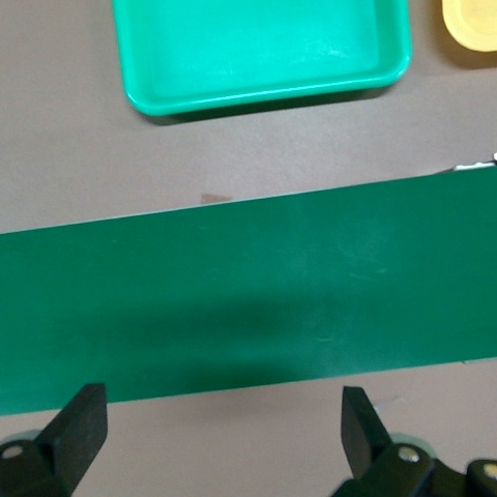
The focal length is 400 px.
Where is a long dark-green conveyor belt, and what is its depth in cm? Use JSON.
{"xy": [457, 266], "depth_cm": 30.9}
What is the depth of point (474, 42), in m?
0.335
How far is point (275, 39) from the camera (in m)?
0.367
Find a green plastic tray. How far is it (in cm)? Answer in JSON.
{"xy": [195, 54], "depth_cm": 37.1}
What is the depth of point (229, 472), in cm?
39.9
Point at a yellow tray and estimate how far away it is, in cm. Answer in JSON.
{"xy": [483, 25], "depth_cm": 36.0}
